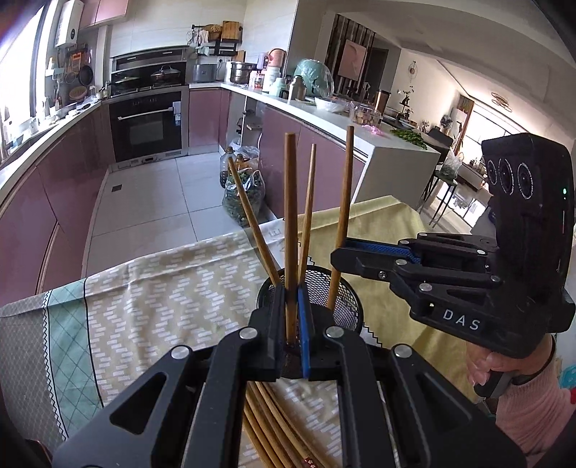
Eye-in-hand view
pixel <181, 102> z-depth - 1.7 meters
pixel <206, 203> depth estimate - 1.6 meters
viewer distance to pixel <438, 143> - 1.8 meters
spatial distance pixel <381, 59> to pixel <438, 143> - 2.6 meters
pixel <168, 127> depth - 1.8 meters
